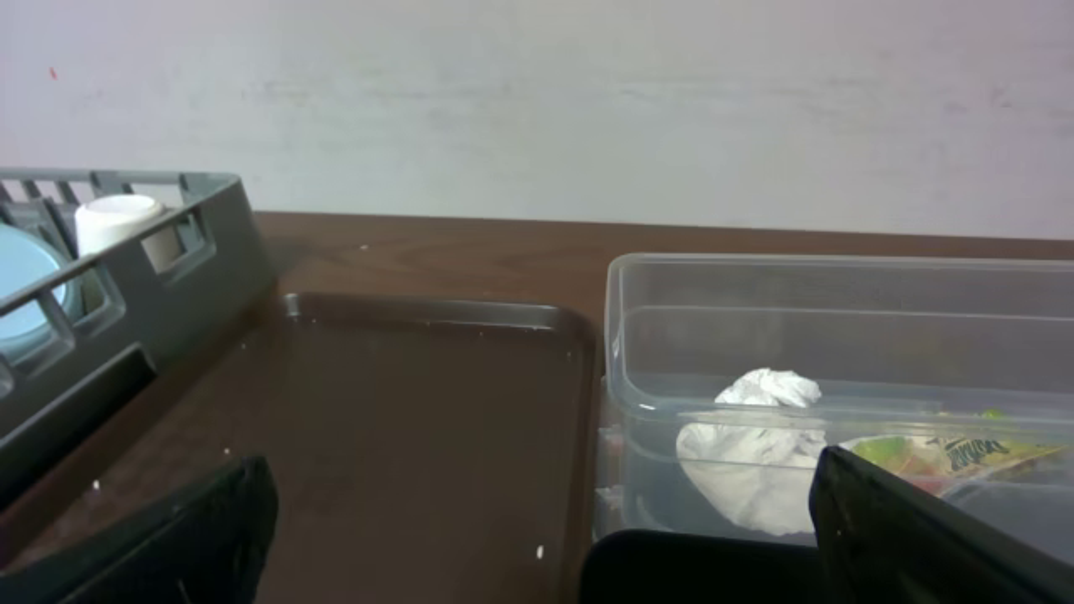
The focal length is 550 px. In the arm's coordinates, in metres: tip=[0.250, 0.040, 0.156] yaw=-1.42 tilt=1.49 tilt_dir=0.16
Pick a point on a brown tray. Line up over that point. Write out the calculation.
Brown tray: at (411, 405)
Going straight down, the gripper lands: below the image
Gap right in the image ≈ -0.090 m
Gap up in the image ≈ 0.211 m
Image right, in the arm's axes = (cos(yaw), sin(yaw)) = (cos(-1.42), sin(-1.42)) = (0.150, -0.989)
Image up, in the arm's axes = (-sin(yaw), cos(yaw)) = (0.989, 0.150)
Move = gap right × image right + gap up × image up = -0.090 × (0.150, -0.989) + 0.211 × (0.989, 0.150) = (0.195, 0.121) m
Target = tip + move = (0.250, 0.040) + (0.195, 0.121) = (0.445, 0.161) m
Length of the move = √(0.195² + 0.121²) = 0.229 m
Lined up to begin with (within 0.02 m)? 0.229 ≥ 0.02, so no
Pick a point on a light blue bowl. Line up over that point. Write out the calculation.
Light blue bowl: at (31, 259)
Going straight down, the gripper lands: below the image
Gap right in the image ≈ -0.324 m
Gap up in the image ≈ 0.240 m
Image right, in the arm's axes = (cos(yaw), sin(yaw)) = (cos(-1.42), sin(-1.42)) = (0.150, -0.989)
Image up, in the arm's axes = (-sin(yaw), cos(yaw)) = (0.989, 0.150)
Move = gap right × image right + gap up × image up = -0.324 × (0.150, -0.989) + 0.240 × (0.989, 0.150) = (0.189, 0.356) m
Target = tip + move = (0.250, 0.040) + (0.189, 0.356) = (0.439, 0.396) m
Length of the move = √(0.189² + 0.356²) = 0.403 m
Lined up to begin with (within 0.02 m)? 0.403 ≥ 0.02, so no
